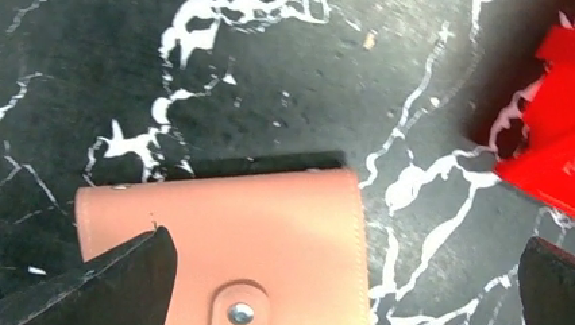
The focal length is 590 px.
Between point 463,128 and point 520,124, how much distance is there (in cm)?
2.6

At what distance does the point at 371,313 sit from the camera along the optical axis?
0.849 feet

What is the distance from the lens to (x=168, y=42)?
0.224m

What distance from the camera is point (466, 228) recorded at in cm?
25.1

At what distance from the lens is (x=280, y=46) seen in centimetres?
22.7

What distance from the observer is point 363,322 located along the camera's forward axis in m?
0.236

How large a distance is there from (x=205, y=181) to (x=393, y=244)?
8.6 centimetres

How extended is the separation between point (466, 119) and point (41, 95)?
16.6 cm

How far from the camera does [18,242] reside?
0.239 m

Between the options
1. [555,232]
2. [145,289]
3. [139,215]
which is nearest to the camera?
[145,289]

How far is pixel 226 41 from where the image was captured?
0.738 ft

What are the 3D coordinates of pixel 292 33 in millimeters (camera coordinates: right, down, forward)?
(2, -49, 226)

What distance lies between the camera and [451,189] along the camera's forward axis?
24.6 cm

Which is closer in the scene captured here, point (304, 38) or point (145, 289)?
point (145, 289)

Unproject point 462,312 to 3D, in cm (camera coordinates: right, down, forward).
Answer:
(8.1, 6.9, 26.2)

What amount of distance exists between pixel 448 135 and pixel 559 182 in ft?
0.167

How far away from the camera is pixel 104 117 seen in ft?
0.753

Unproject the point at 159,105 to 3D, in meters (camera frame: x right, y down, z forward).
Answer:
(-0.048, -0.021, 0.230)

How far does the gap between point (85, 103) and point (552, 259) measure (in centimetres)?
17.5

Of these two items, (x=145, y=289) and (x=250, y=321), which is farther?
(x=250, y=321)

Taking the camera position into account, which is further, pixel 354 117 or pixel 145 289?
pixel 354 117

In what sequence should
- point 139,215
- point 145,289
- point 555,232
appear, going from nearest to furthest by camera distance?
point 145,289
point 139,215
point 555,232

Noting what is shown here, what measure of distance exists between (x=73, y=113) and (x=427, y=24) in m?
0.140
